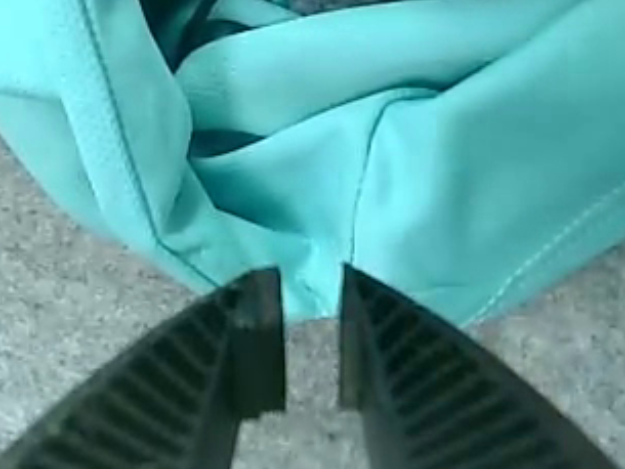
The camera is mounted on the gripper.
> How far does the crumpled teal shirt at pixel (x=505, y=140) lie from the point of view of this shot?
The depth is 17.8 cm.
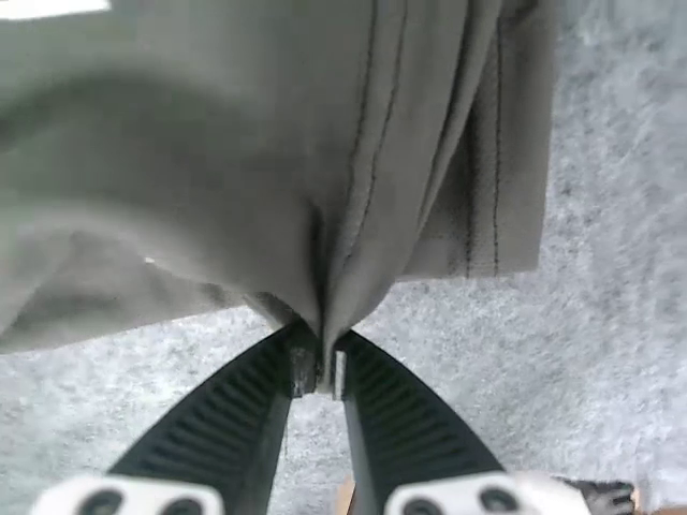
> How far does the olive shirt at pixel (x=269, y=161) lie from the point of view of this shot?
The depth is 12.0 cm.
